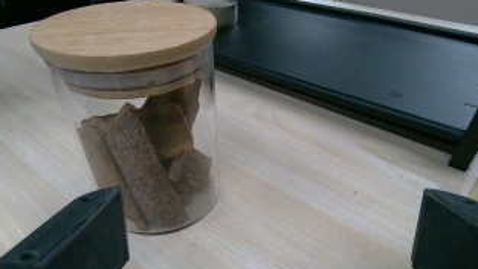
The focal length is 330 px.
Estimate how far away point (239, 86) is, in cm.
27.9
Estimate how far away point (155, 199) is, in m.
0.145
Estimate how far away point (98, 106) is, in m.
0.116
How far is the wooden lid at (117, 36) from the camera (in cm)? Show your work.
Real span ≈ 6.0 cm
Edges: (33, 45), (213, 27)
Span in the image = √((213 − 33)² + (45 − 27)²) = 181 px
Depth = focal length × real span / span in the image = 330 × 6.0 / 181 = 10.9 cm
